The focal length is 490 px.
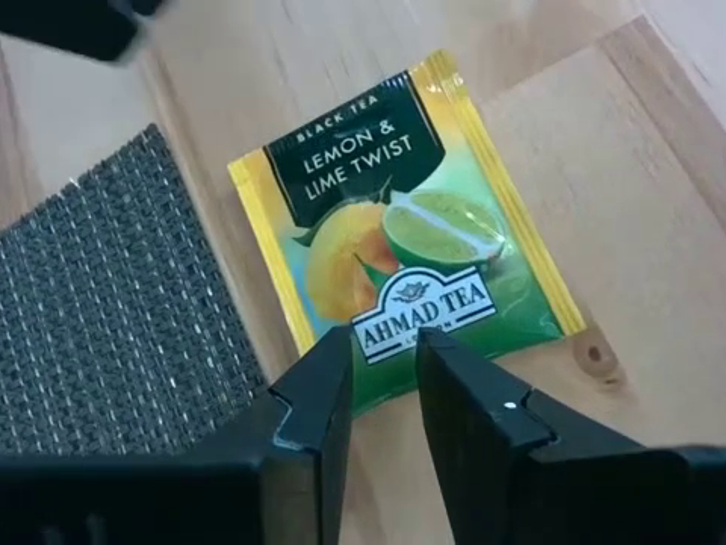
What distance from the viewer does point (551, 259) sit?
0.12m

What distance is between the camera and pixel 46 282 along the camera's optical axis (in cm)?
15.3

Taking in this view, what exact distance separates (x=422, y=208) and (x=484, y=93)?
3.5 cm

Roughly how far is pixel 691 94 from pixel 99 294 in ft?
0.55

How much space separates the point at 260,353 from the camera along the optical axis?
132mm

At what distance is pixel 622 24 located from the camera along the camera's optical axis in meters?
0.12

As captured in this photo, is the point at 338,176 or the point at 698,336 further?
the point at 338,176

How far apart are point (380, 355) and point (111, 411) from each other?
83 mm

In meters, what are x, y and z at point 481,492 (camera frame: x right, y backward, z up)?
(0.017, -0.073, -0.032)

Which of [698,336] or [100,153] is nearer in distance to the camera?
[698,336]

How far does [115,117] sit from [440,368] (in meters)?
0.13

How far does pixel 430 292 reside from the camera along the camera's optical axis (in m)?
0.12

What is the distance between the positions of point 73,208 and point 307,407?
12.7cm

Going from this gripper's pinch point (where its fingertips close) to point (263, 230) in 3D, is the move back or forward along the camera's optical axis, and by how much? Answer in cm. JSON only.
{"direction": "forward", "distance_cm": 2.4}

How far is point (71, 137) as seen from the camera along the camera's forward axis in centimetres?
15.9

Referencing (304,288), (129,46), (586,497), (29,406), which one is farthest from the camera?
(29,406)

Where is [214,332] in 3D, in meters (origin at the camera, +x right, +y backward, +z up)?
(-0.042, -0.136, -0.017)

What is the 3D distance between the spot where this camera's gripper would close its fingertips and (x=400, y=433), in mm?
24

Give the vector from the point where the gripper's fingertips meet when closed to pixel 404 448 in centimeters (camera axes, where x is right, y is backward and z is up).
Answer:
(0.3, -1.0, -2.4)

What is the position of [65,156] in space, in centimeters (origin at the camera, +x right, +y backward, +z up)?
(-9.8, -15.8, 3.8)

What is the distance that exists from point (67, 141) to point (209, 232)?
2.56 inches

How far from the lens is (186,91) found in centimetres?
15.0

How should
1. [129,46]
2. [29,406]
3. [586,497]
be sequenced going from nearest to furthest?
[586,497] < [129,46] < [29,406]

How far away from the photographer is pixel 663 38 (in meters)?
0.12

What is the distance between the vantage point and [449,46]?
0.429 ft

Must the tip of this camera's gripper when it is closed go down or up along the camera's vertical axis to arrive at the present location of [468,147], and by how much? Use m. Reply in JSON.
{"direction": "up", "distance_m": 0.049}
